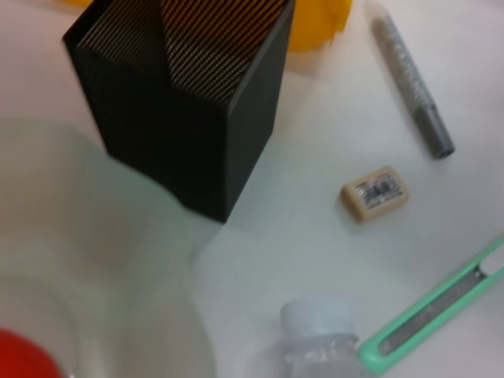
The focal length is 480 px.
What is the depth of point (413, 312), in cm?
24.8
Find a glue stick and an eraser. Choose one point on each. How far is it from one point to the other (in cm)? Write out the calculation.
Glue stick: at (411, 83), depth: about 31.0 cm
Eraser: at (375, 193), depth: about 27.1 cm
Offset across the image: about 7.8 cm
Depth offset = 31.0 - 27.1 = 3.9 cm
Distance = sqrt(offset across the image^2 + depth offset^2) = sqrt(7.8^2 + 3.9^2) = 8.7 cm
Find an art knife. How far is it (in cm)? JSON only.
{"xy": [433, 307], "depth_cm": 25.0}
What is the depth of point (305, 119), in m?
0.308
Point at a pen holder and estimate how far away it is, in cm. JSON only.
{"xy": [181, 102], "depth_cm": 18.5}
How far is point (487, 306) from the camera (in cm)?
25.6
